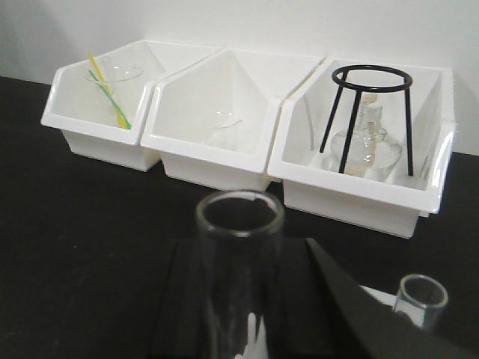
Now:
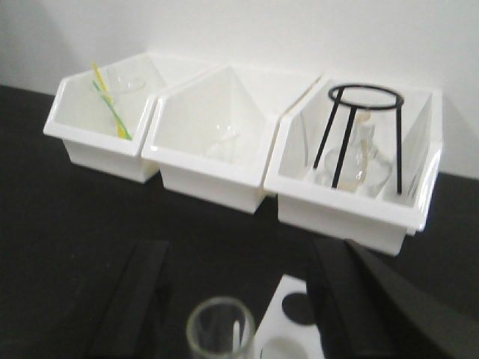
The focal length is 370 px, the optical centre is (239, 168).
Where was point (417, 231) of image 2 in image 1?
[430, 213]
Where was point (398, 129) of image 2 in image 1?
[407, 109]
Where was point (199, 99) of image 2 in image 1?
[199, 84]
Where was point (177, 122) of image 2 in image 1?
[177, 109]
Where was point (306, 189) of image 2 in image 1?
[312, 174]
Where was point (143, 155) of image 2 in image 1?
[142, 144]
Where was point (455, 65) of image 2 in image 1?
[465, 41]
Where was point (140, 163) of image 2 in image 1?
[140, 152]
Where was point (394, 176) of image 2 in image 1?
[404, 158]
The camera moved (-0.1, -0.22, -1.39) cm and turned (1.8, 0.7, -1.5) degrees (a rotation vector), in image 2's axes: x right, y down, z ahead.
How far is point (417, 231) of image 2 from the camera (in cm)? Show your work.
Match in image 1: (430, 213)
Lens distortion: small
With the camera's turn undone = (430, 213) rotated by (-1.8, -0.7, 1.5) degrees = (424, 229)
Shift in x = 424 − 417 = 7 px, too small to triangulate
Depth by eye ≈ 41.8 cm
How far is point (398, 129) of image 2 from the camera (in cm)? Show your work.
Match in image 1: (407, 109)
Lens distortion: small
With the camera's turn undone = (407, 109) rotated by (-1.8, -0.7, 1.5) degrees = (402, 125)
Shift in x = 402 − 398 = 4 px, too small to triangulate
Depth by eye ≈ 43.7 cm
